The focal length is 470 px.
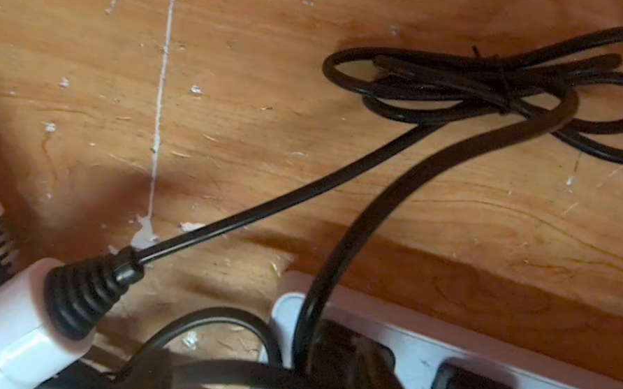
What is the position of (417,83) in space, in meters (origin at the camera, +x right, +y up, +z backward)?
(0.041, 0.042, -0.186)

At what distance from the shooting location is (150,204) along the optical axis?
7.60 inches

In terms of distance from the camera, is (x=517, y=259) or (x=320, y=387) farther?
(x=517, y=259)

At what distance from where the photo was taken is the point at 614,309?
0.21 meters

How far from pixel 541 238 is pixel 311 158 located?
9.7cm

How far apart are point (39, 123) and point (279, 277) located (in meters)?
0.12

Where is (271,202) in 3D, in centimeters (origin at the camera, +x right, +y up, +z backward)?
(-1.7, -0.2, -19.1)

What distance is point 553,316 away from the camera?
0.21 m

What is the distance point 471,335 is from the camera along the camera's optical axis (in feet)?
0.65

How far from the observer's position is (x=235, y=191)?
194 millimetres

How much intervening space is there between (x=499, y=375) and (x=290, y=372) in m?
0.07

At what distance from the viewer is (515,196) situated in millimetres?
201

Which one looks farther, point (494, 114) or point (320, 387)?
point (494, 114)

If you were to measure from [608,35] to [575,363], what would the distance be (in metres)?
0.12

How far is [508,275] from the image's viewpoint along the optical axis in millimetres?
206

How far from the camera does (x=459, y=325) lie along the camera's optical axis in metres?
0.21

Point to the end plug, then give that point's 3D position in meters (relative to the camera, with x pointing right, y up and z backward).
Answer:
[329,342], at (0.005, -0.047, -0.179)
